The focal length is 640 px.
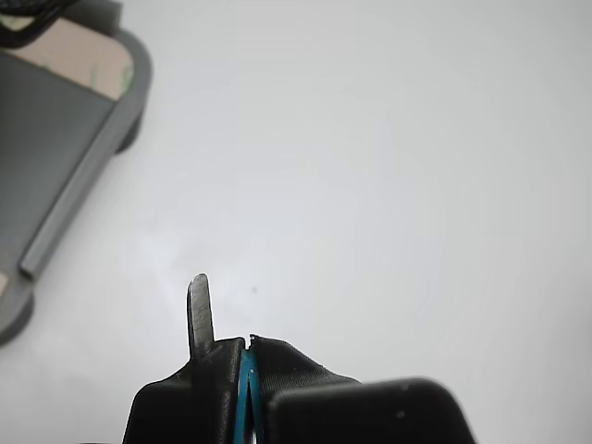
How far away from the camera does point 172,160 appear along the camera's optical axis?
0.328 metres

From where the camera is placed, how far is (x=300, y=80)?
14.39 inches

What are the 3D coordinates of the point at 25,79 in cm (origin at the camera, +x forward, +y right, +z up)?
(26.2, -13.2, 7.4)

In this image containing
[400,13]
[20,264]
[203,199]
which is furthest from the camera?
[400,13]

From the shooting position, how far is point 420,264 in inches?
14.11

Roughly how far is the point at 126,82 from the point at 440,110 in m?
0.205

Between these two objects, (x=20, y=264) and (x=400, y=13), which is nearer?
(x=20, y=264)

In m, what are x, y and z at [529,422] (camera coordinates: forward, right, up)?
(0.360, 0.139, -0.116)

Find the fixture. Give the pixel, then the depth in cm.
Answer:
(65,138), 25.8 cm

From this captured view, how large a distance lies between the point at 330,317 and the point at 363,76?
150mm

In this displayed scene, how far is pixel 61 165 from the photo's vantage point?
0.833ft

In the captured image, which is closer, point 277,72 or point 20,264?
point 20,264

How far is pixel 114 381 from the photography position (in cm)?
28.7

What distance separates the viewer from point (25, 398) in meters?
0.268

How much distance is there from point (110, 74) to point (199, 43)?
0.304 ft

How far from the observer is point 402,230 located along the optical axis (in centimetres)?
36.0

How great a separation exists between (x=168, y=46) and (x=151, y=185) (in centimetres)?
8.7

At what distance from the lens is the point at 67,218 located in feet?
0.776
